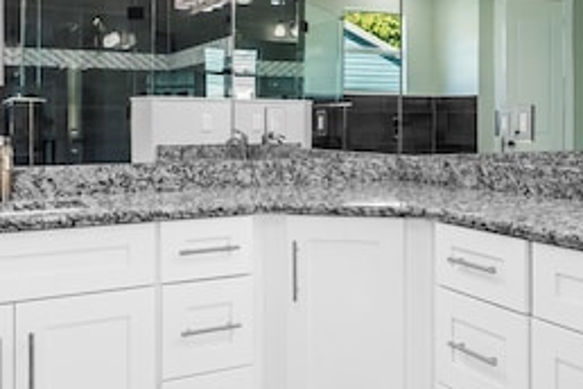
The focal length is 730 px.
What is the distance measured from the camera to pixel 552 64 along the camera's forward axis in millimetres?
2487

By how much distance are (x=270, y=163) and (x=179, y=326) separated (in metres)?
0.96

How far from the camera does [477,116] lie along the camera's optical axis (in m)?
2.83

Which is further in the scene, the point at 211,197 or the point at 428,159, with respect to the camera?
the point at 428,159

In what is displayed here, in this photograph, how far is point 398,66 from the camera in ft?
10.3

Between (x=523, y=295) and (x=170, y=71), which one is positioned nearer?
(x=523, y=295)

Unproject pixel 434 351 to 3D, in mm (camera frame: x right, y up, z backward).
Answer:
(438, -470, -2216)

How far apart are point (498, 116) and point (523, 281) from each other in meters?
1.06

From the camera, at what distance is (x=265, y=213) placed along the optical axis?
237 centimetres

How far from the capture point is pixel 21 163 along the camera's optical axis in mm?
2548

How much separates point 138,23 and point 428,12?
1.18m

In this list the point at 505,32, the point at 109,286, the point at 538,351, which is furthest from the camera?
the point at 505,32

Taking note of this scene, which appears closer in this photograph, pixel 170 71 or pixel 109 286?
pixel 109 286

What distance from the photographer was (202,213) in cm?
225

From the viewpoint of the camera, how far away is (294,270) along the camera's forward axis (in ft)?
7.81

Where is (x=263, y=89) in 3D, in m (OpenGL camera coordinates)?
(-0.11, 0.44, -3.03)

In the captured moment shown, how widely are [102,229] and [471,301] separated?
1.06m

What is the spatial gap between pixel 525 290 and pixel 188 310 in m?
1.01

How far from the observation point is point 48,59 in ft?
8.48

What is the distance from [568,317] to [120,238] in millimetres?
1237

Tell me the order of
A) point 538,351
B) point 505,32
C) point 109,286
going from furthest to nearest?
1. point 505,32
2. point 109,286
3. point 538,351

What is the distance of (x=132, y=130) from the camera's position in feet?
8.97

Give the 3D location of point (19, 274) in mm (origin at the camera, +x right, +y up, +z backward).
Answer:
(-723, -209, -2037)
